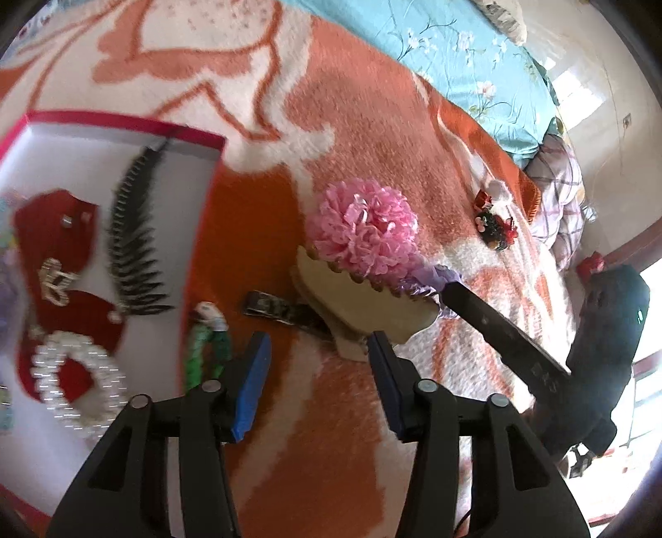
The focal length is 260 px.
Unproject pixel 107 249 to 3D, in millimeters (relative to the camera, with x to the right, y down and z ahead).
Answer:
(-126, -13, 114)

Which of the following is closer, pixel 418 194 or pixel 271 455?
pixel 271 455

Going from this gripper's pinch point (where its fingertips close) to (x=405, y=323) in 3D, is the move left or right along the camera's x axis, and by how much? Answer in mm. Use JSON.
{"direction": "right", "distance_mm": 56}

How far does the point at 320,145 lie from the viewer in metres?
0.242

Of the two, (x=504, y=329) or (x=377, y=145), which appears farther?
(x=377, y=145)

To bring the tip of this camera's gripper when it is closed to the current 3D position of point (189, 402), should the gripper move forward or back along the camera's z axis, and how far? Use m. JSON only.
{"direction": "back", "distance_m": 0.065}

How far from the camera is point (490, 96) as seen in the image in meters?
0.383

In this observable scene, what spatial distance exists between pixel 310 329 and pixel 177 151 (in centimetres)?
16.5

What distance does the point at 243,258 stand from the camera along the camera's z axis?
0.175m

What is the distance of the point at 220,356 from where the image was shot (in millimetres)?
137

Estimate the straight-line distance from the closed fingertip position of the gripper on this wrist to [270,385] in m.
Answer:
0.049

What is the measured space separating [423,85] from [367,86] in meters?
0.142

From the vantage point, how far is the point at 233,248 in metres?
0.173

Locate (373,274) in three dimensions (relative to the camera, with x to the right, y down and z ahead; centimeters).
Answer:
(3.6, 0.2, 16.6)

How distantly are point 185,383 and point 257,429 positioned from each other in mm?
52

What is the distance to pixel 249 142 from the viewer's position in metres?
0.213

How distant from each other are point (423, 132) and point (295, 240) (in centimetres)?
28.6

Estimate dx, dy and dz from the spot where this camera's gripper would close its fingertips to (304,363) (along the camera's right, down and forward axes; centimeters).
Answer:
(-0.9, 2.4, 2.6)

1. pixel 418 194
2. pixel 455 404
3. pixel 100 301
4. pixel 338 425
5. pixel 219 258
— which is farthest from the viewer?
pixel 418 194

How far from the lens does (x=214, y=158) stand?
16.8 cm

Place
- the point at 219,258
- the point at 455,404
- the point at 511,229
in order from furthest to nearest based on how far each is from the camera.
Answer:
the point at 511,229, the point at 219,258, the point at 455,404

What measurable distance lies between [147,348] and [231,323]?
5.7 centimetres

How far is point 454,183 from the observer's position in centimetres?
30.5

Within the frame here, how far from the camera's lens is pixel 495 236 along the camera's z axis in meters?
0.287

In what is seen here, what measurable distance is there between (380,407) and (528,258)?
1.519 ft

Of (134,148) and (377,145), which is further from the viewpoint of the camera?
(377,145)

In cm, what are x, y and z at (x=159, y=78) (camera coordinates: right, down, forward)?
(-16.0, -19.5, 16.4)
